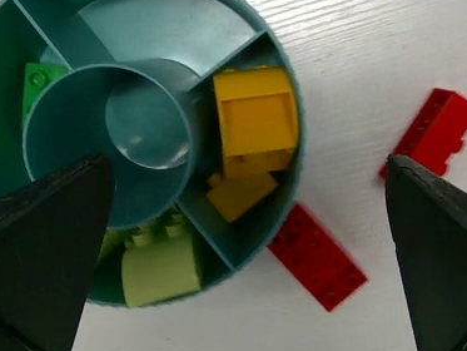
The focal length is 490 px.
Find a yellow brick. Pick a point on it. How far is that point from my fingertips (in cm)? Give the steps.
Where the fingertips would meet: at (247, 165), depth ≈ 14.9 cm
Yellow brick: at (233, 196), depth ≈ 23.9 cm
Ahead = object depth - fingertip depth = 23.9 - 14.9 = 9.0 cm
Right of the fingertips ≈ -1.0 cm
Down from the fingertips ≈ 2.5 cm
Total distance = √(ahead² + right² + down²) = √(9.0² + (-1.0)² + 2.5²) = 9.4 cm
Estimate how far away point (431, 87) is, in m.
0.296
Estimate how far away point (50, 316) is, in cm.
10.8
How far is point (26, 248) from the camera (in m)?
0.097
